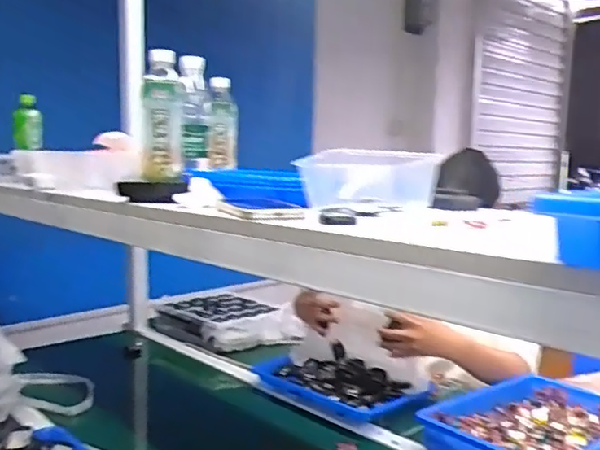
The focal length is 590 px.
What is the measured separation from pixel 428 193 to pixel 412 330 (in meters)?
0.424

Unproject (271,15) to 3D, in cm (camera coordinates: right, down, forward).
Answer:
(-10.5, -76.9, 219.3)

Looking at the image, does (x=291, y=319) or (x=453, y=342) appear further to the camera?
(x=291, y=319)

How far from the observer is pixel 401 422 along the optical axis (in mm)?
1013

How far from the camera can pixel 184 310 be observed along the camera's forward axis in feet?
4.900

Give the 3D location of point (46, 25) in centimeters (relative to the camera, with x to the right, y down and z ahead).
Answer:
(-61.2, -48.2, 143.4)

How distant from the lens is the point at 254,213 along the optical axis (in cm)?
61.1

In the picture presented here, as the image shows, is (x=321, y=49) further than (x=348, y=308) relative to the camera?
Yes

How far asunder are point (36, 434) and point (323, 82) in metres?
1.990

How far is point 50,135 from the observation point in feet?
4.820

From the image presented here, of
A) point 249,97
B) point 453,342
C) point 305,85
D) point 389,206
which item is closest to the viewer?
point 389,206

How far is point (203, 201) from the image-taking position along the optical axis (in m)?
0.729

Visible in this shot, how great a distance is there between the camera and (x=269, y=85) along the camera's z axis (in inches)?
88.55

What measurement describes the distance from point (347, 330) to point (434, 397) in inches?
8.84

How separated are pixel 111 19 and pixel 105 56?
99 millimetres

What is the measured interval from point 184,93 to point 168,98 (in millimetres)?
66

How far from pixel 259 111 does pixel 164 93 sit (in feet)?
4.637

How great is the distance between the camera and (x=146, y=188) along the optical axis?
2.673 ft

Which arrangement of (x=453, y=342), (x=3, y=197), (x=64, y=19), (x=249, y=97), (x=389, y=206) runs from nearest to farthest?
(x=389, y=206)
(x=3, y=197)
(x=453, y=342)
(x=64, y=19)
(x=249, y=97)

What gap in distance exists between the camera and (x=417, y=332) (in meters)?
1.080

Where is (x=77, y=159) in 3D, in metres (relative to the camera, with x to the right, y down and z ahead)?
(-0.354, -0.104, 0.941)

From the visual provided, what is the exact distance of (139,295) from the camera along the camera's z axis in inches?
62.51

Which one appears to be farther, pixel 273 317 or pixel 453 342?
pixel 273 317
